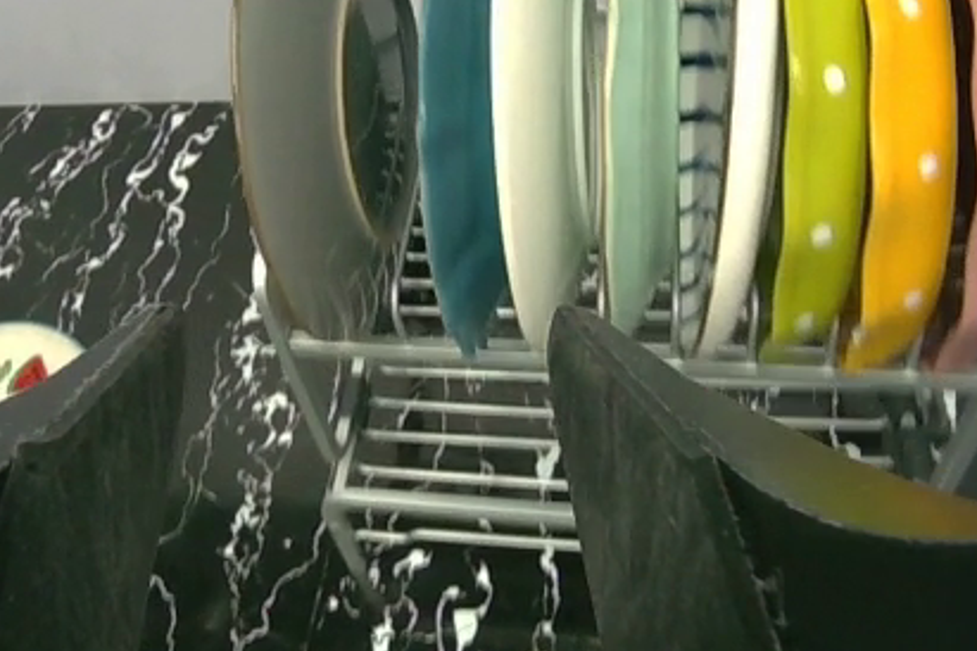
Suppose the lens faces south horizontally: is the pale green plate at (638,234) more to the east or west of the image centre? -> west
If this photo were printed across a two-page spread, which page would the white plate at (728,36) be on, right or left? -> right
